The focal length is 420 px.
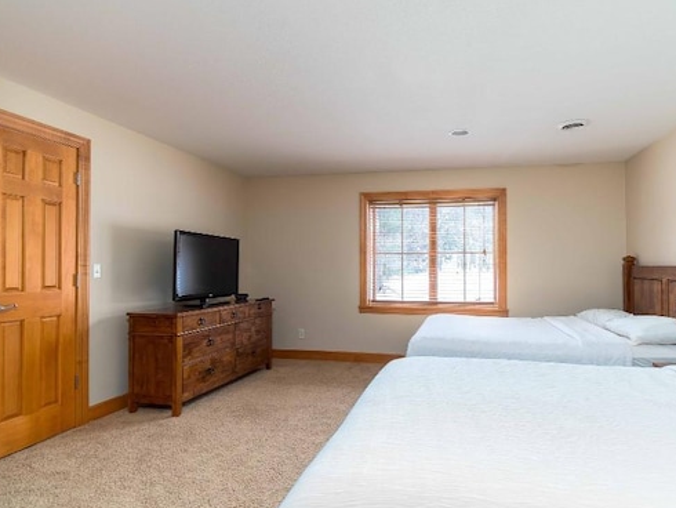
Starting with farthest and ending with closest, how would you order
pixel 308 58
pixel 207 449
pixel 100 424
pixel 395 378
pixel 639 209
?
pixel 639 209 → pixel 100 424 → pixel 207 449 → pixel 308 58 → pixel 395 378

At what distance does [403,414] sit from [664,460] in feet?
2.52

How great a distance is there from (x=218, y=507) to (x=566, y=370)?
1.89 meters

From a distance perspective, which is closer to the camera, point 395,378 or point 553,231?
point 395,378

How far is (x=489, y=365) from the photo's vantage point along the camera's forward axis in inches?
85.7

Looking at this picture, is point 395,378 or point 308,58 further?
point 308,58

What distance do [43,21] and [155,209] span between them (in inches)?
84.0

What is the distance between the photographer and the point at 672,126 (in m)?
3.23

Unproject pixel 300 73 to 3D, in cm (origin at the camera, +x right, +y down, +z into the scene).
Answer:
(-22, -109, 258)

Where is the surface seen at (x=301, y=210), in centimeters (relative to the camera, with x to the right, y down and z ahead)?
(-45, -56, 547)

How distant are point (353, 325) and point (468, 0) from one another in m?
3.99

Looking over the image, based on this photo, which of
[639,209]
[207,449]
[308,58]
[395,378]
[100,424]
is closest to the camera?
[395,378]

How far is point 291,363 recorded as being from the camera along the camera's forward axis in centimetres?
519

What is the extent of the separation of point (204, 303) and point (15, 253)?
1534 mm

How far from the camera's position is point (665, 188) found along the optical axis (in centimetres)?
348

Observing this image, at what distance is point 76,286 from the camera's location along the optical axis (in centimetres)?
338

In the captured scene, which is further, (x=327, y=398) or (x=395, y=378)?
(x=327, y=398)

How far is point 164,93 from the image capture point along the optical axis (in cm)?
297

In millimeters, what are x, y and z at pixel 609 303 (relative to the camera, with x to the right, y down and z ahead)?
(3067, 555, 4419)

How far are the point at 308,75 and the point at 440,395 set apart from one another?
2000 millimetres

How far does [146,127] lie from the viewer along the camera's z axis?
3.76 metres

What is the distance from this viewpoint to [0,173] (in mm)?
2890

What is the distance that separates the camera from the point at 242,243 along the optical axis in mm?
5633
